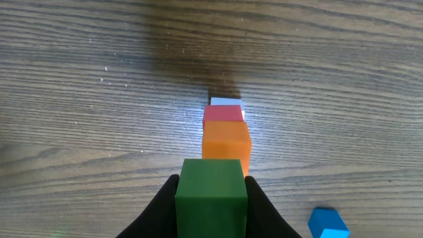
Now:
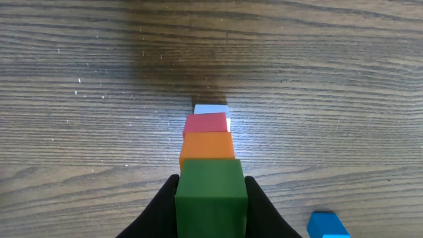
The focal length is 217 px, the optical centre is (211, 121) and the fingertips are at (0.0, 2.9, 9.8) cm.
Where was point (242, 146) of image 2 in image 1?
[252, 139]
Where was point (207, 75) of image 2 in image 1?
[224, 70]
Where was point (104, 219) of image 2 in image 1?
[116, 202]
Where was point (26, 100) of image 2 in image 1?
[56, 84]
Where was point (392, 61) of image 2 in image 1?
[399, 67]
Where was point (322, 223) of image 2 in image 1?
[323, 219]
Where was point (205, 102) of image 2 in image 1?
[221, 96]
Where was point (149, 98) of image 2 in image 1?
[168, 88]
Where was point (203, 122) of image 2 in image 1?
[220, 113]
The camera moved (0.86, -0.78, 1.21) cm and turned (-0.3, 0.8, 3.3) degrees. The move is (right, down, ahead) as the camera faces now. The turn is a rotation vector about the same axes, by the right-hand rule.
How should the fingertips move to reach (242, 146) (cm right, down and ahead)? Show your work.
In image 1: (252, 139)
Lens distortion: small
Without the rotation = (252, 139) rotated by (0.3, -0.8, -3.3) degrees = (250, 136)
Disparity in y = 136 - 146 = -10 px
Pixels from centre = 136 - 121 = 15 px
Depth = (focal length · move down - pixels from centre · move ahead) / disparity = (217 · (-0.78) - 15 · 1.21) / (-10) = (-169.26 - 18.15) / (-10) = -187.41 / (-10) = 18.7 cm
Right of the camera = (x - centre x) · depth / focal length = (242 - 211) · 18.7 / 217 = 2.7 cm
Down from the camera = (y - centre y) · depth / focal length = (146 - 121) · 18.7 / 217 = 2.2 cm
Offset = (right, down, depth) - fingertips = (2.7, 2.2, 18.7) - (0.0, 2.9, 9.8) = (2.7, -0.7, 8.9) cm
Would the fingertips close on that exact spot? no
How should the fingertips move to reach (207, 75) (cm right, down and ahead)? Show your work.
In image 1: (224, 70)
Lens distortion: small
Without the rotation = (224, 70) rotated by (0.3, -0.8, -3.3) degrees = (218, 68)
Disparity in x = 218 - 207 = 11 px
Pixels from centre = 218 - 211 = 7 px
Depth = (focal length · move right - pixels from centre · move ahead) / disparity = (217 · 0.86 - 7 · 1.21) / 11 = (186.62 - 8.47) / 11 = 178.15 / 11 = 16.2 cm
Right of the camera = (x - centre x) · depth / focal length = (207 - 211) · 16.2 / 217 = -0.3 cm
Down from the camera = (y - centre y) · depth / focal length = (75 - 121) · 16.2 / 217 = -3.4 cm
Offset = (right, down, depth) - fingertips = (-0.3, -3.4, 16.2) - (0.0, 2.9, 9.8) = (-0.3, -6.3, 6.4) cm
Would the fingertips close on that exact spot? no
